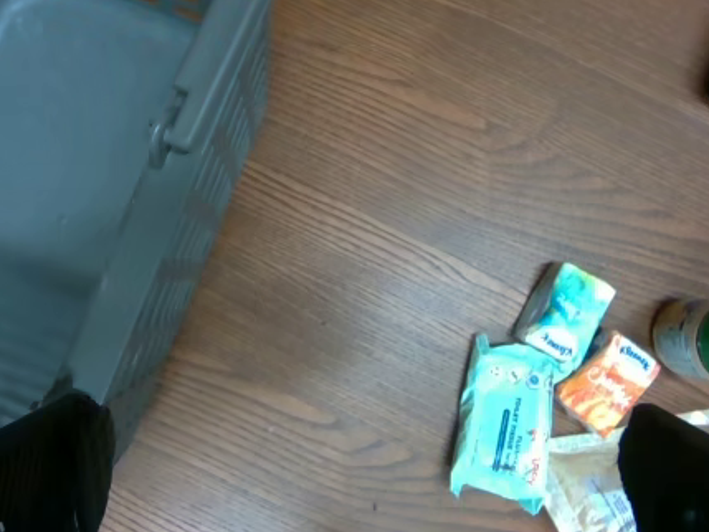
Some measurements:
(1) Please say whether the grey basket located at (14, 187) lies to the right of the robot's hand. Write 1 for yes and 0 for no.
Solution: 0
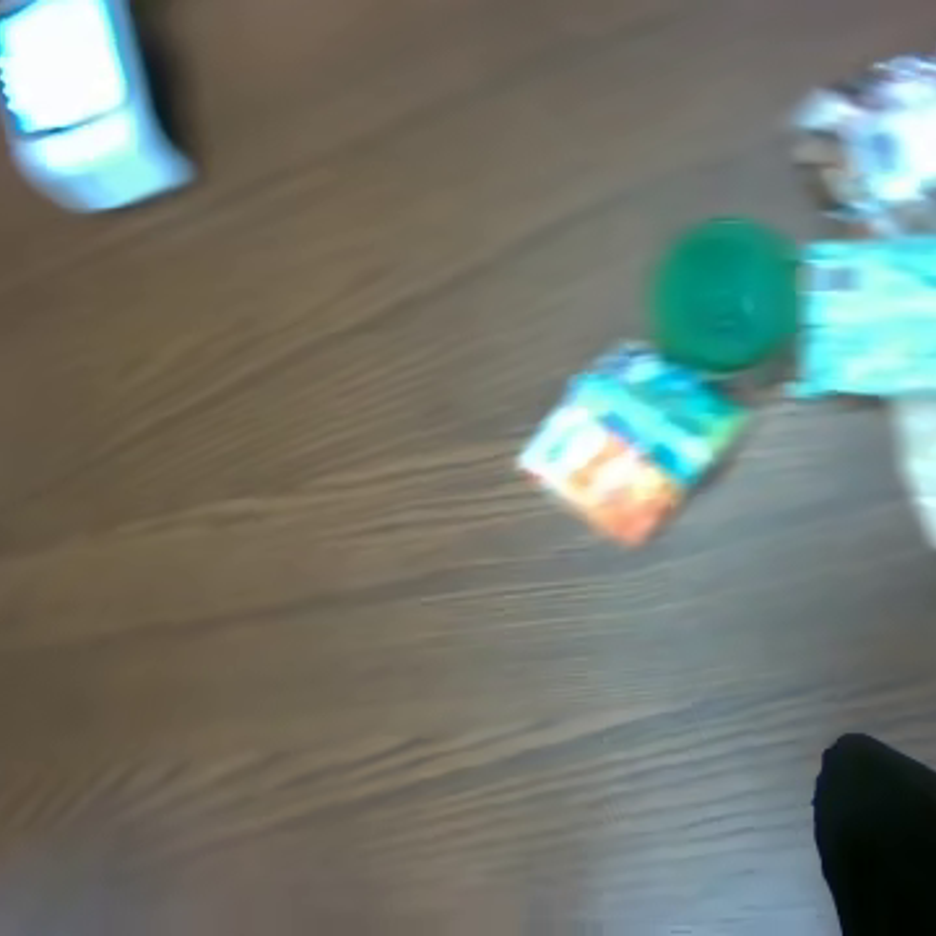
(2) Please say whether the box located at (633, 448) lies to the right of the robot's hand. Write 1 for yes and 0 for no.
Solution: 1
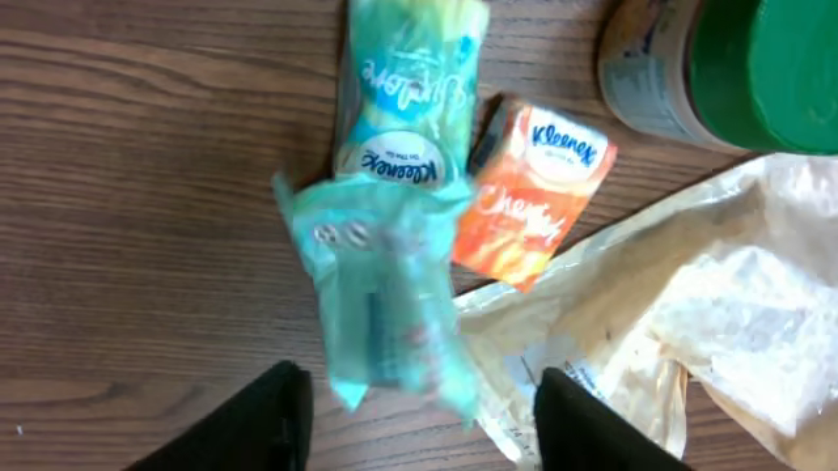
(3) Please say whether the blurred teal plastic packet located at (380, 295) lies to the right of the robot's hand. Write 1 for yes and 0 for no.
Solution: 0
